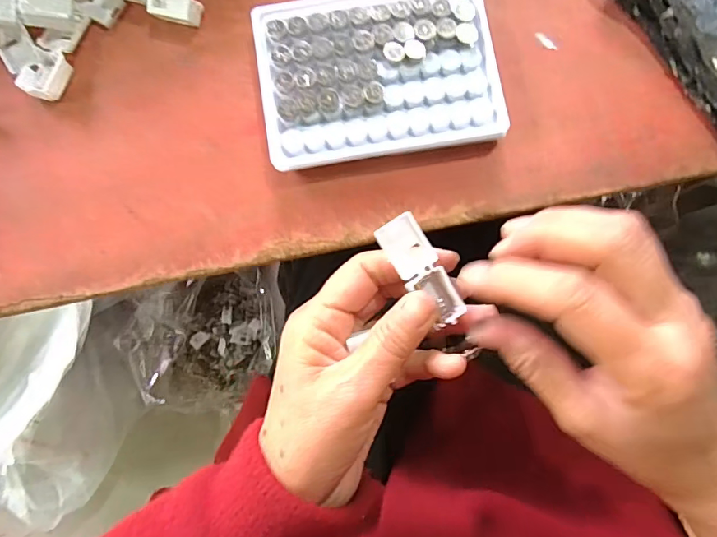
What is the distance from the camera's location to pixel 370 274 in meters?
0.226

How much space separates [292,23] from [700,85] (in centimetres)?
23.3

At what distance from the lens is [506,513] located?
31.7 centimetres

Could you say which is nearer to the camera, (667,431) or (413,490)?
(667,431)

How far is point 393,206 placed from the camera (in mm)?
259

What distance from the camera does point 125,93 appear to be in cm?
27.8

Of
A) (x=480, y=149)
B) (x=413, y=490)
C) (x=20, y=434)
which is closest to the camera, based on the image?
(x=480, y=149)

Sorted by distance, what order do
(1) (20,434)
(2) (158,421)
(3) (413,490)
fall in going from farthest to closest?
(2) (158,421), (1) (20,434), (3) (413,490)

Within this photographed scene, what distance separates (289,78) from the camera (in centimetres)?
25.0

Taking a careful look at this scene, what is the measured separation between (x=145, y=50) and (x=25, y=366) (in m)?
0.520

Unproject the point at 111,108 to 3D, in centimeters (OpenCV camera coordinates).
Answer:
(-14.4, -9.5, 27.8)

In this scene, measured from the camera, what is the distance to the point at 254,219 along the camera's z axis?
10.39 inches

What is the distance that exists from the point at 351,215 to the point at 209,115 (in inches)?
4.01

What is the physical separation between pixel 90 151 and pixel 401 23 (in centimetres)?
19.1

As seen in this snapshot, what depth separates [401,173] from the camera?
0.855 ft

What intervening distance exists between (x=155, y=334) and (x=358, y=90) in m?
0.510

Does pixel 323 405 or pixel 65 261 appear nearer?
pixel 323 405

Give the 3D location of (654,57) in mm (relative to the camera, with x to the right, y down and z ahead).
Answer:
(175, -124, 256)

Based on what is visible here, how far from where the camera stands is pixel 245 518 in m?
0.204

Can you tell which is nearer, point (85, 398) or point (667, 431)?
point (667, 431)

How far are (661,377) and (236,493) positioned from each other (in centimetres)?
17.5

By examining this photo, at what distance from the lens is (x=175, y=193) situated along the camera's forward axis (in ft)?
0.879

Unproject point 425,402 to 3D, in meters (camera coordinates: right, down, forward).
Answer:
(0.055, 0.106, 0.376)
